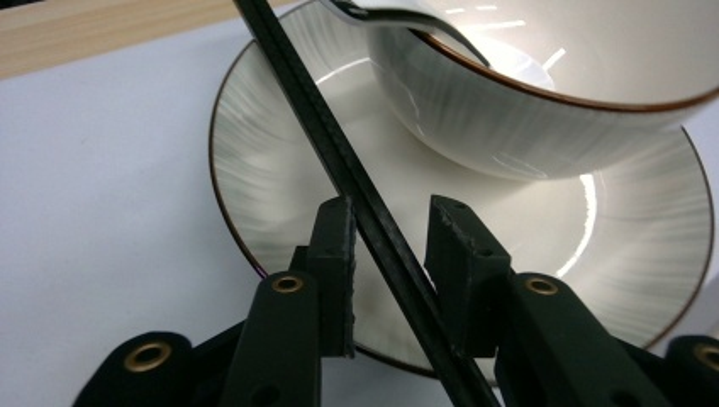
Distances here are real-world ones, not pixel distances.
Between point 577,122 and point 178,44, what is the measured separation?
7.50 inches

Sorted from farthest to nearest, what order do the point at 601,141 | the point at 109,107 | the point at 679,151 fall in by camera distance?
the point at 109,107 > the point at 679,151 > the point at 601,141

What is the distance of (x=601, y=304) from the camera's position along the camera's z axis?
0.393 ft

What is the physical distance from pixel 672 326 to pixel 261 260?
0.119 meters

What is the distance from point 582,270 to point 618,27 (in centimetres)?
9.2

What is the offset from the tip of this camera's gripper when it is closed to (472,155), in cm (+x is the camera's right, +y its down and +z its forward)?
(2.5, -2.1, 0.1)

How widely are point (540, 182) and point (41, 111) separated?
8.70 inches

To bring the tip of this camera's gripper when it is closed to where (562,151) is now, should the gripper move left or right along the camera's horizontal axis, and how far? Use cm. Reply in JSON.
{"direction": "right", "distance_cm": 4.4}

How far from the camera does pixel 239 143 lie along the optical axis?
13.4 cm

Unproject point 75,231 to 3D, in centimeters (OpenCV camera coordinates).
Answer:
(-10.6, 1.1, 13.6)

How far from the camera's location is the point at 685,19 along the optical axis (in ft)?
0.401

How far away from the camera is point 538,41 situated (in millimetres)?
155

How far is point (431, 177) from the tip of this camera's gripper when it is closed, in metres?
0.048

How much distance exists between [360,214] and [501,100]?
44mm

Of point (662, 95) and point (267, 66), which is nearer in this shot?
point (662, 95)

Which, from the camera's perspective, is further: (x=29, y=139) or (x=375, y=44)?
(x=29, y=139)

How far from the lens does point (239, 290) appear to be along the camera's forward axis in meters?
0.130

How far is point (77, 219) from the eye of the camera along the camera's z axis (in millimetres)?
139

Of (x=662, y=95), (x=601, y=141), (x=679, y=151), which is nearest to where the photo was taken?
(x=601, y=141)

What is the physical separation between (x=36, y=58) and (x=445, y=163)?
0.223m

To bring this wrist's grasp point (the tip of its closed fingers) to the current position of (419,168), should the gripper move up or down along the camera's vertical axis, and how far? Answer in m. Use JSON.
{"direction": "up", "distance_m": 0.021}

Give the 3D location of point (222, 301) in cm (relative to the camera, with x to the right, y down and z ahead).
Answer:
(-4.7, 3.4, 12.8)

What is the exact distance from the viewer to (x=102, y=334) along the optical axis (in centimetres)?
11.9

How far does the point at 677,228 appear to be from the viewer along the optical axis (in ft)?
0.419

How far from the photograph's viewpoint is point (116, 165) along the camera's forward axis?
15.2 centimetres

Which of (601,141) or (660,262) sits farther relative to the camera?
(660,262)

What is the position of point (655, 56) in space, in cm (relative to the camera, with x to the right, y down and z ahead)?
(10.3, -5.1, 12.7)
